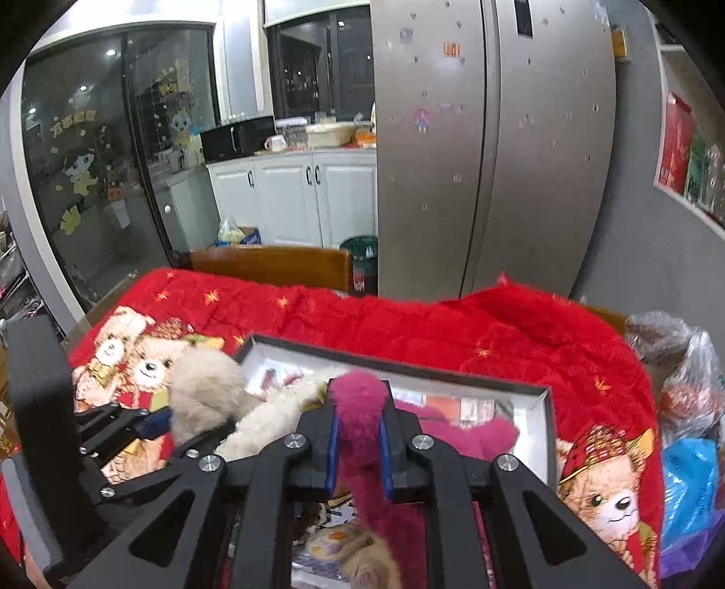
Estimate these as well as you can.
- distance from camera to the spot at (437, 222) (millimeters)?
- The camera is 1032 millimeters from the spot at (437, 222).
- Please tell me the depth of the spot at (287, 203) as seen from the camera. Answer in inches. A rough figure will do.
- Looks like 65 inches.
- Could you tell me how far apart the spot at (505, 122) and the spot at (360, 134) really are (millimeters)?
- Straight line: 982 millimeters.
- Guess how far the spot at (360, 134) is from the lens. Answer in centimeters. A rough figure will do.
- About 142 centimeters.
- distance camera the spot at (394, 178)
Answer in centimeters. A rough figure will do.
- It's about 97 centimeters away.
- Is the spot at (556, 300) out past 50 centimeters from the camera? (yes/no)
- no
